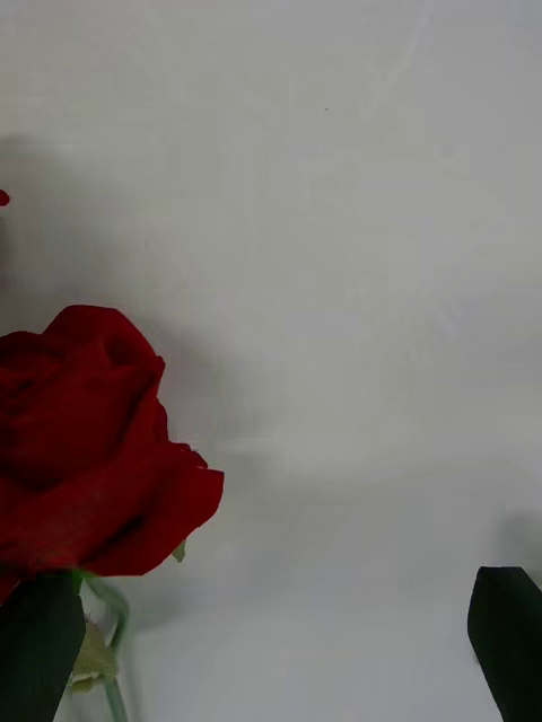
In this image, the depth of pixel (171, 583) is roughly 7.3 inches.
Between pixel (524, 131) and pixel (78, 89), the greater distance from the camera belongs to pixel (524, 131).
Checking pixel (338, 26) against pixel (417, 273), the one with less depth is pixel (338, 26).
